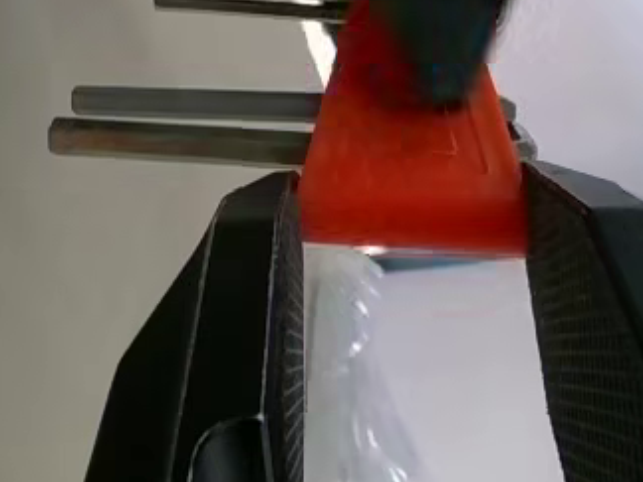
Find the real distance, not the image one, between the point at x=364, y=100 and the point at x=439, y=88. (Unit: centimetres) 1.0 centimetres
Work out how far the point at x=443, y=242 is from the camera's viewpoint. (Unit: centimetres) 9.5 centimetres
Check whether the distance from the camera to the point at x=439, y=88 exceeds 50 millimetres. yes
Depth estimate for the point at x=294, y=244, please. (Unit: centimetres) 9.1 centimetres
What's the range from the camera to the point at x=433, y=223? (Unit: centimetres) 9.4 centimetres
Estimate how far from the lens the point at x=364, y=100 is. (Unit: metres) 0.101 metres
